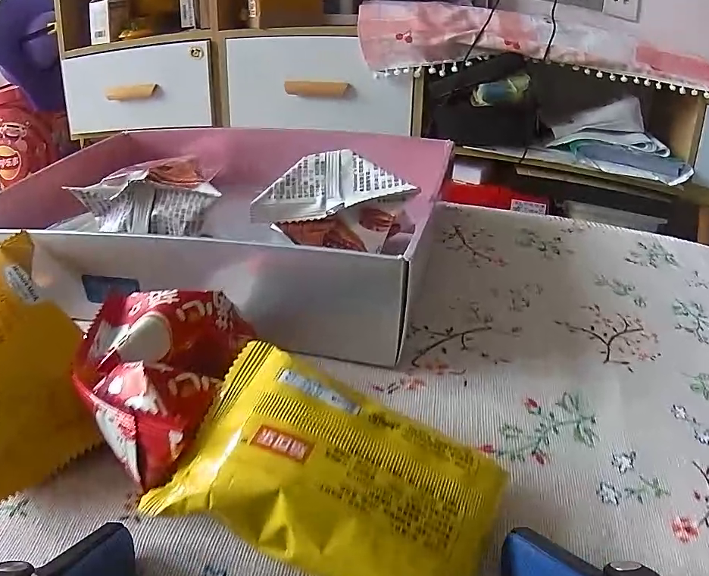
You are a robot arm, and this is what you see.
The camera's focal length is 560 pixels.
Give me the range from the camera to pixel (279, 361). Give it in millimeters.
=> 157mm
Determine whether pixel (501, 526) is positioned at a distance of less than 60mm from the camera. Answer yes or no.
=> no
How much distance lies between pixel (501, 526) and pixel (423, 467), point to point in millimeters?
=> 36mm
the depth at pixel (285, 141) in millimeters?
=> 379mm
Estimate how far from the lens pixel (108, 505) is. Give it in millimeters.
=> 147mm
